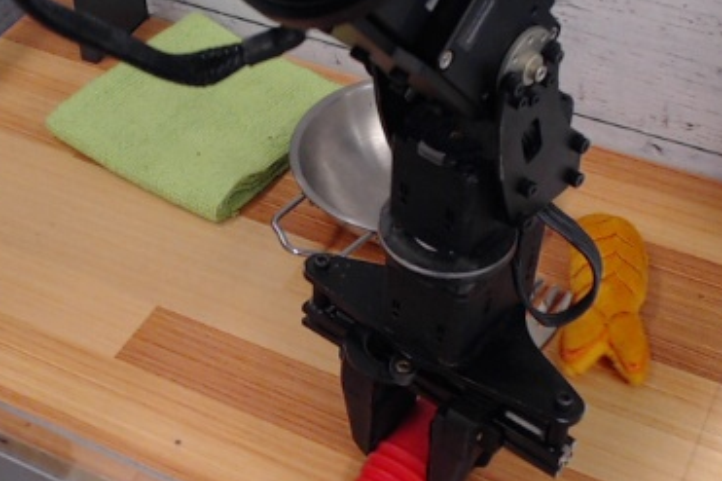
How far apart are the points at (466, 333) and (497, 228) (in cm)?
3.7
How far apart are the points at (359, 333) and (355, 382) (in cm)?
1.6
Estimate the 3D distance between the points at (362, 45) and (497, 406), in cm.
14.8
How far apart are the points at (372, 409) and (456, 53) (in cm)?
16.6
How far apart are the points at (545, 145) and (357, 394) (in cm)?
12.2
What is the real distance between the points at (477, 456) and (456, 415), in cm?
1.8
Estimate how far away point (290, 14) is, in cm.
22.8
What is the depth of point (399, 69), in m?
0.261
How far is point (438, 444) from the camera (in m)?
0.379
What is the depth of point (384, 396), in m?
0.399
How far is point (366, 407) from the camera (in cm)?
39.5
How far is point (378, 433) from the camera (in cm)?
41.1
